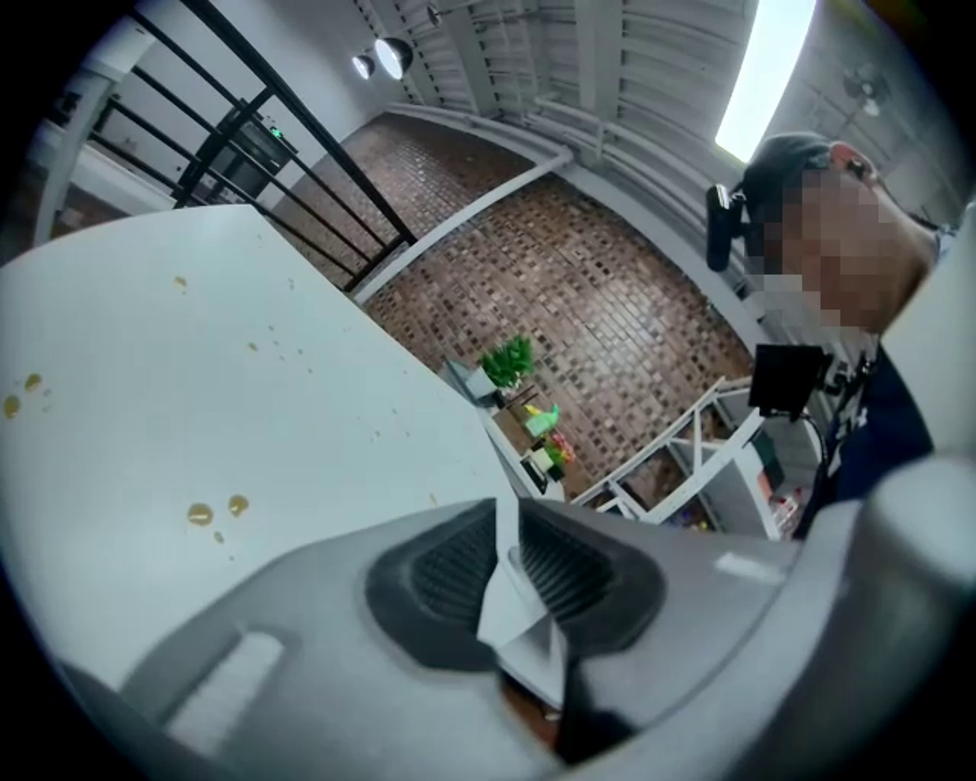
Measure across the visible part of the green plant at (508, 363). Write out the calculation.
True span ≈ 18.1 cm
Opposite edges: (488, 377), (531, 349)
Apparent span = √((531 - 488)² + (377 - 349)²) = 51 px
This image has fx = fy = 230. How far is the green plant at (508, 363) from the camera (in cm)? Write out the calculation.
Distance from the camera = focal length × true span / apparent span = 230 × 18.1 / 51 = 81.6 cm
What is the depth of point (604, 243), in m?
1.445
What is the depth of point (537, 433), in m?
0.929
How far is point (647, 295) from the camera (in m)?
1.339
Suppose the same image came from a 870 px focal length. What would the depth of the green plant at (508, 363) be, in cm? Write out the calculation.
Distance from the camera = focal length × true span / apparent span = 870 × 18.1 / 51 = 308.8 cm
